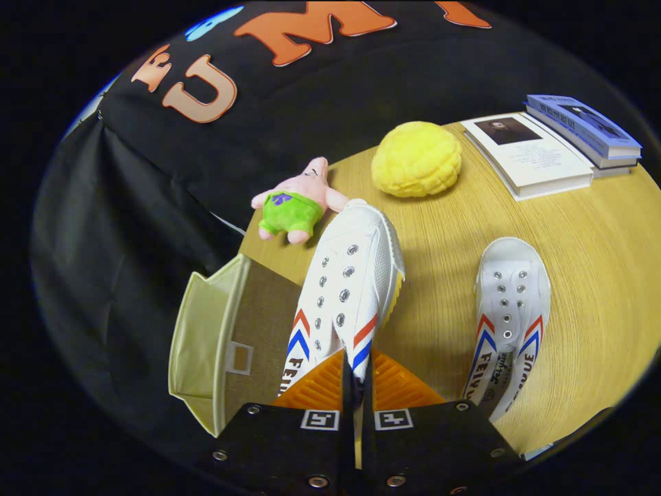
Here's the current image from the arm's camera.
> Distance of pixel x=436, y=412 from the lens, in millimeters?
53 millimeters
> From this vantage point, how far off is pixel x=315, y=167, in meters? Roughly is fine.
0.52 meters
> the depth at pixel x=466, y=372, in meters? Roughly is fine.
0.17 meters
